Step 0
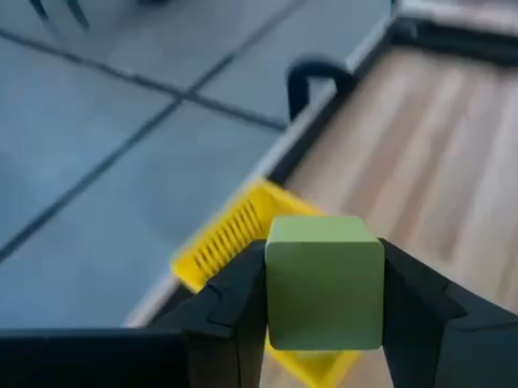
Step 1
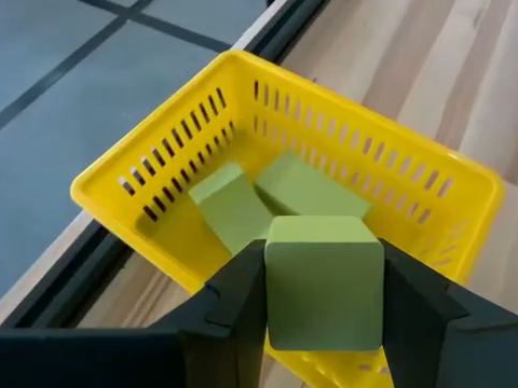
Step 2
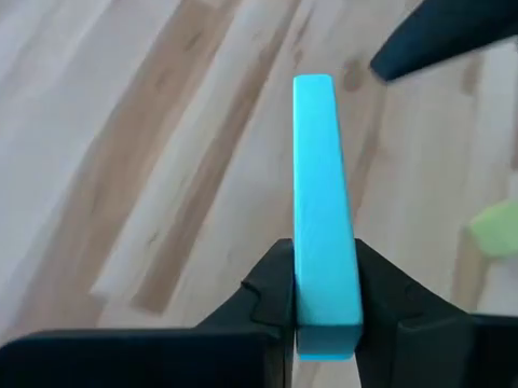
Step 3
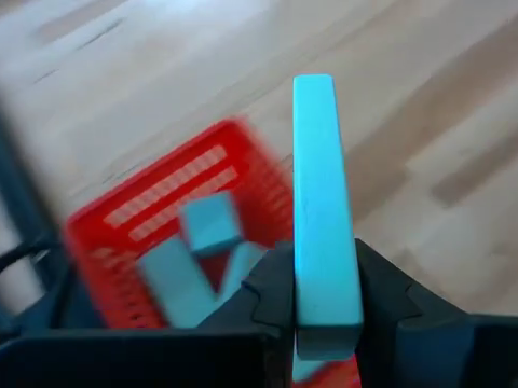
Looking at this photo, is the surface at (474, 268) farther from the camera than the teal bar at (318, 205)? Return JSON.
{"value": true}

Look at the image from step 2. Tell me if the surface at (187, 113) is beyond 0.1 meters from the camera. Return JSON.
{"value": true}

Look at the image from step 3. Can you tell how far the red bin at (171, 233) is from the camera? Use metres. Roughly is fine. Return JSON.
{"value_m": 0.2}

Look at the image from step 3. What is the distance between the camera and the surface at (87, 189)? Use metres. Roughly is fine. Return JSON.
{"value_m": 0.3}

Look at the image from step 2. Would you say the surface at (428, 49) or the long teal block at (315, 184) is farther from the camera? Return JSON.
{"value": "surface at (428, 49)"}

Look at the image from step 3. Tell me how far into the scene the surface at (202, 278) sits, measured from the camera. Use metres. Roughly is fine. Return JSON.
{"value_m": 0.2}

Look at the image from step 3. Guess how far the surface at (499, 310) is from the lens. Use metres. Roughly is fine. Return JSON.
{"value_m": 0.2}

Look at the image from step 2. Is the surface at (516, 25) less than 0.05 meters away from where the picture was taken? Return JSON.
{"value": false}

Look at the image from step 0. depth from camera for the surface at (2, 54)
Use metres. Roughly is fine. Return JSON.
{"value_m": 3.0}

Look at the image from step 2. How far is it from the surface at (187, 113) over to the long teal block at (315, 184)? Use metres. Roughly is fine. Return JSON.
{"value_m": 0.2}

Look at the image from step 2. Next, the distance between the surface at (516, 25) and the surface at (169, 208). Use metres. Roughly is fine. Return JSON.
{"value_m": 0.2}

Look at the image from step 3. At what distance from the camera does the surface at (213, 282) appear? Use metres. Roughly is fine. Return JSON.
{"value_m": 0.2}

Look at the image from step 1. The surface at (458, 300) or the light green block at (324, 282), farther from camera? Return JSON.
{"value": "light green block at (324, 282)"}

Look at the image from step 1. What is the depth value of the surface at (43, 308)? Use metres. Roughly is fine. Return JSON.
{"value_m": 0.2}

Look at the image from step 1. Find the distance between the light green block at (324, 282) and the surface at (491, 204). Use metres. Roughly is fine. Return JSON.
{"value_m": 0.1}

